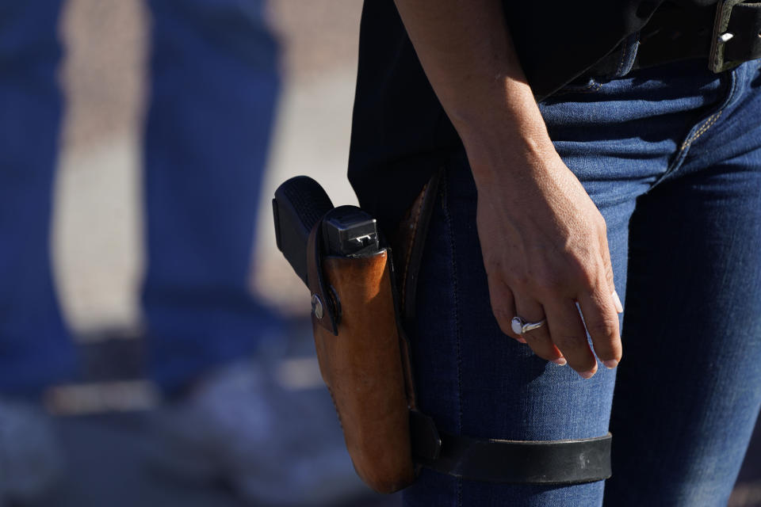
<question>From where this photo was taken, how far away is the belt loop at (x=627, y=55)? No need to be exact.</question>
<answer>It's 93cm away.</answer>
